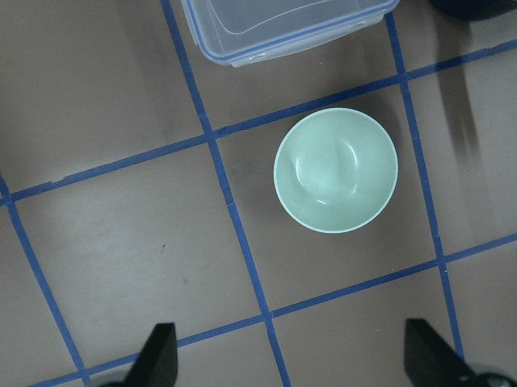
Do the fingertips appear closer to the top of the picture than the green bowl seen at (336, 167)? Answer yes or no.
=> no
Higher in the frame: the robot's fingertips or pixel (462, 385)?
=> the robot's fingertips
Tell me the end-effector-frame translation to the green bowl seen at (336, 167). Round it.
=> right: 8 cm, then up: 6 cm, then forward: 30 cm
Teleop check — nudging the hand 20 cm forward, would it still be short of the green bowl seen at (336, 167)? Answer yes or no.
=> yes
